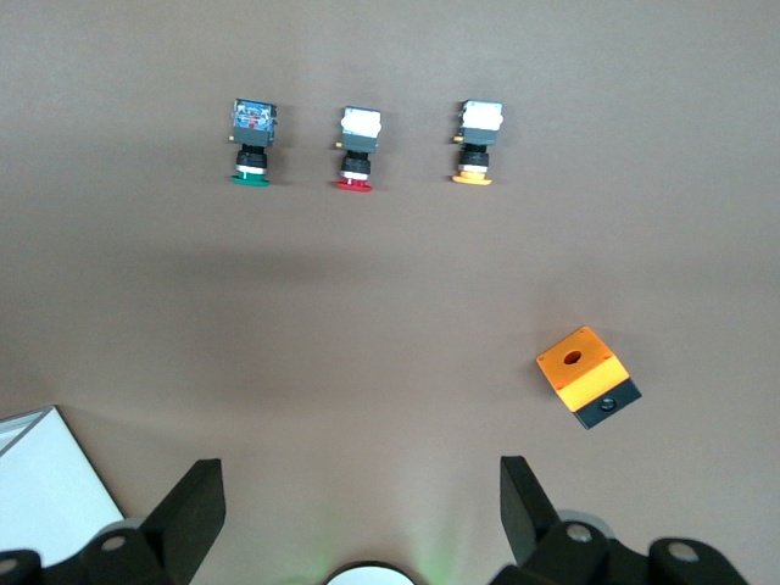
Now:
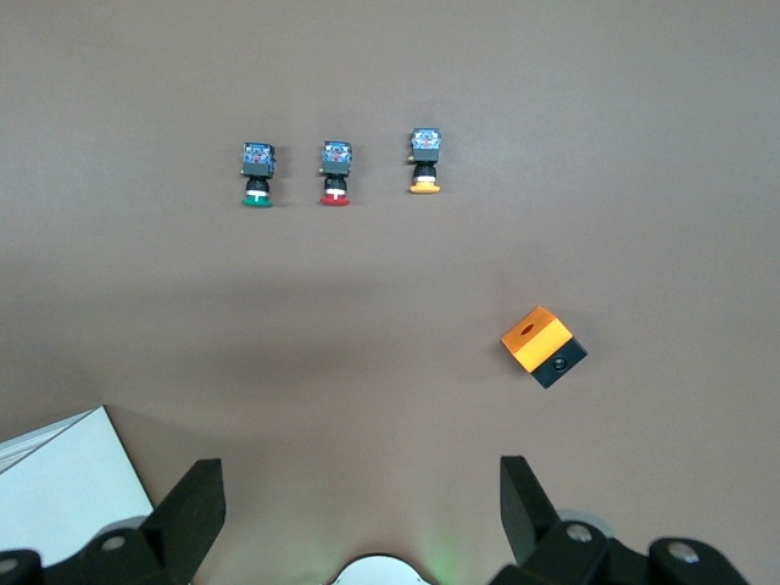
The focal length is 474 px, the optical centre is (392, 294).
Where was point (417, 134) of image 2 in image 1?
[470, 107]
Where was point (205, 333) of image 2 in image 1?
[181, 332]
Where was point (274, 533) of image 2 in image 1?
[260, 540]
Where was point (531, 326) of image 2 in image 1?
[578, 354]
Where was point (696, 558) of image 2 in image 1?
on the gripper
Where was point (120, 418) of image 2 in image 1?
[76, 420]
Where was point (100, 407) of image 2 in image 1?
[52, 407]
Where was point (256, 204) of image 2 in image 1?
[249, 182]
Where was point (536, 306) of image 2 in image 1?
[583, 326]
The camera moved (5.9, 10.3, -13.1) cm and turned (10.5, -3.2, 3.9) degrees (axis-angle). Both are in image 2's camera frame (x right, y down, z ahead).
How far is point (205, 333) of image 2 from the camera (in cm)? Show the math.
Same point in image 1: (181, 332)
Lens distortion: small
With the camera's turn undone = (181, 332) rotated by (-10.5, 3.2, -3.9) degrees = (211, 434)
Disparity in y = 434 - 333 = 101 px
Pixels from centre = 434 - 294 = 140 px
Depth = (focal length * move down - pixels from centre * move ahead) / disparity = (474 * 10.3 - 140 * (-13.1)) / 101 = (4882.2 - (-1834)) / 101 = 6716.2 / 101 = 66.5 cm
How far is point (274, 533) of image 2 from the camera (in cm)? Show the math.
Same point in image 1: (260, 540)
Lens distortion: small
With the camera's turn undone = (260, 540) rotated by (-10.5, 3.2, -3.9) degrees = (295, 668)
Disparity in y = 668 - 533 = 135 px
Pixels from centre = 668 - 294 = 374 px
Depth = (focal length * move down - pixels from centre * move ahead) / disparity = (474 * 10.3 - 374 * (-13.1)) / 135 = (4882.2 - (-4899.4)) / 135 = 9781.6 / 135 = 72.5 cm
